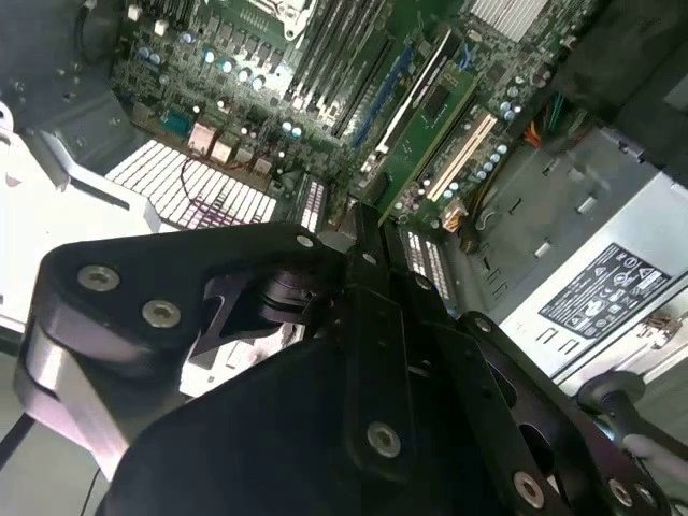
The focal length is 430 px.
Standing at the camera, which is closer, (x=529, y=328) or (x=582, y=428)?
(x=582, y=428)

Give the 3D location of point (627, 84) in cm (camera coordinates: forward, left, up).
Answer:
(23.7, -16.1, 9.7)

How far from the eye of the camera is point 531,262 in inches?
11.26

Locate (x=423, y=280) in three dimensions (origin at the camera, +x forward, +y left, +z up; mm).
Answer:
(131, -25, -8)

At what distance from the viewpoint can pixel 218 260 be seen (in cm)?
9.0

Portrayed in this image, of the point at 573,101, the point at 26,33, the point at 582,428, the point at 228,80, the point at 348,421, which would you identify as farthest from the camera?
the point at 228,80

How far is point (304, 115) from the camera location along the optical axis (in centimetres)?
36.1

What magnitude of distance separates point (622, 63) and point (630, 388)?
45.9 cm

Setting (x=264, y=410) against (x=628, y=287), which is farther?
(x=628, y=287)

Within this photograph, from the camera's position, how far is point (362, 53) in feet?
1.085

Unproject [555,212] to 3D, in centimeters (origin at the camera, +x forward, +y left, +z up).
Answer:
(28.7, -14.4, 2.9)

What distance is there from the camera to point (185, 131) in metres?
0.364

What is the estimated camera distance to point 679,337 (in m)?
0.483

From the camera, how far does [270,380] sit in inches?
2.87

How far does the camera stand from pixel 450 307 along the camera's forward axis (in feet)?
1.101

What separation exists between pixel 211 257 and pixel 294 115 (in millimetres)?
297

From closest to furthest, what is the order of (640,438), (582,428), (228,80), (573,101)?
(582,428) < (573,101) < (228,80) < (640,438)

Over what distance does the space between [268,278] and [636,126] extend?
230 millimetres

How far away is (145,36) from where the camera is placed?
33.1 centimetres

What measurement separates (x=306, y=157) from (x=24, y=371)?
0.325 meters

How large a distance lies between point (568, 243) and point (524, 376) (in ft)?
0.615

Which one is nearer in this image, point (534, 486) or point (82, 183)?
point (534, 486)

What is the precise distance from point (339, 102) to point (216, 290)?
296 millimetres
